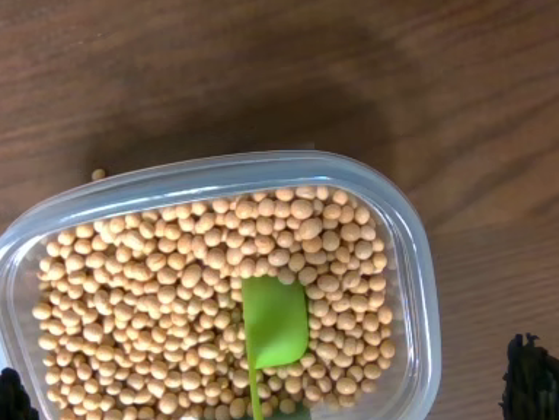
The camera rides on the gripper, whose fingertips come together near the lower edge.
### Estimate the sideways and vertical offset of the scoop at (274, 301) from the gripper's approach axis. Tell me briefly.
You'd move 0.008 meters right and 0.026 meters down.

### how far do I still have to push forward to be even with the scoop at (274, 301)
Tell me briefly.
Approximately 0.081 meters.

